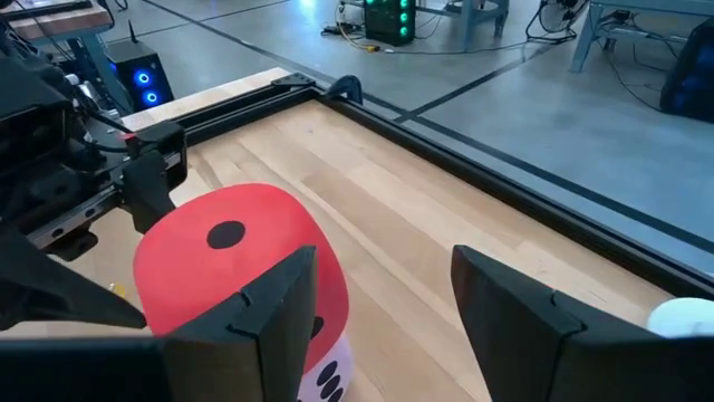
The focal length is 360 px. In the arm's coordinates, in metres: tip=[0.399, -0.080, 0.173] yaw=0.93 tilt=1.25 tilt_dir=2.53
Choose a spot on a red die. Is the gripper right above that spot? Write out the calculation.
Red die: pixel (221, 239)
Going straight down, the gripper lands: below the image
Error right in the image: about -0.072 m
Error up in the image: about 0.040 m
Image right, in the arm's axes = (cos(yaw), sin(yaw)) = (cos(0.93), sin(0.93)) = (0.598, 0.802)
Image up, in the arm's axes = (-sin(yaw), cos(yaw)) = (-0.802, 0.598)
Move = error right * image right + error up * image up = -0.072 * (0.598, 0.802) + 0.040 * (-0.802, 0.598) = (-0.075, -0.034) m
New position = tip + move = (0.399, -0.080) + (-0.075, -0.034) = (0.324, -0.114) m
Distance to move = sqrt((-0.075)^2 + (-0.034)^2) = 0.082 m
Lined up (within 0.02 m)? 0.082 >= 0.02, so no
